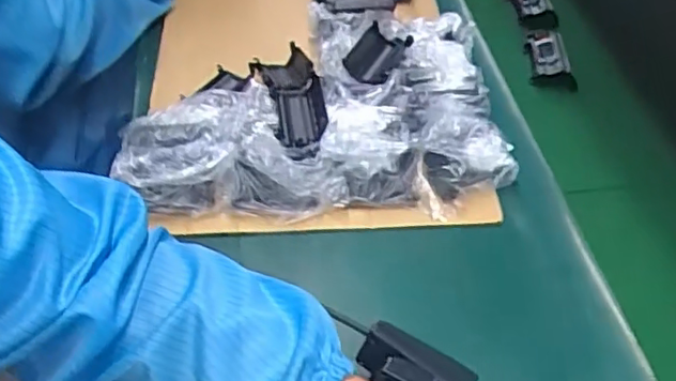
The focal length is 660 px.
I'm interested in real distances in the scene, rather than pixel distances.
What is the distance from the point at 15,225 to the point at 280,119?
11.11 inches

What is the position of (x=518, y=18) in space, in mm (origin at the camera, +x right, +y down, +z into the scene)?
(208, -198, 765)

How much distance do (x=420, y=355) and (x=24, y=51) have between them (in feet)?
1.484

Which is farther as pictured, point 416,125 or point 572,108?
point 572,108

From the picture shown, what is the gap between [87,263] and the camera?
1.211 feet

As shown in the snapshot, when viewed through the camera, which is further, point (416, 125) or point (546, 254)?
point (416, 125)

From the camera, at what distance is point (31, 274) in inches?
13.79

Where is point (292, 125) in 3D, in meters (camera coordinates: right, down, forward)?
(-0.040, -0.057, 0.579)

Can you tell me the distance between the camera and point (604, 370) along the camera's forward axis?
442mm

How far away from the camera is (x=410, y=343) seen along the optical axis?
407mm

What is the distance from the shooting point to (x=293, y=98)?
1.957ft

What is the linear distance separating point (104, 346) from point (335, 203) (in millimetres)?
216

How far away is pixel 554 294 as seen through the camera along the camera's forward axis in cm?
48.3

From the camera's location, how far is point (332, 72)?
0.625m

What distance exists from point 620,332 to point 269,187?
28.1cm

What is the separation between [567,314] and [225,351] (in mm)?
248

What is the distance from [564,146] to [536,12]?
0.509ft

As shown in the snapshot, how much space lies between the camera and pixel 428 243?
0.526m

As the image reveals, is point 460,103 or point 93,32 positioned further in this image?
point 93,32

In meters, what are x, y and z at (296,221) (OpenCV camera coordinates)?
(-0.033, 0.024, 0.530)

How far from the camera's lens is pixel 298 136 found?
1.849 ft

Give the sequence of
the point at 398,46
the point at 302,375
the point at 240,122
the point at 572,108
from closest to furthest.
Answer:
1. the point at 302,375
2. the point at 240,122
3. the point at 398,46
4. the point at 572,108

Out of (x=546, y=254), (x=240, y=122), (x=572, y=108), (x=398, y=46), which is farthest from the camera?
(x=572, y=108)
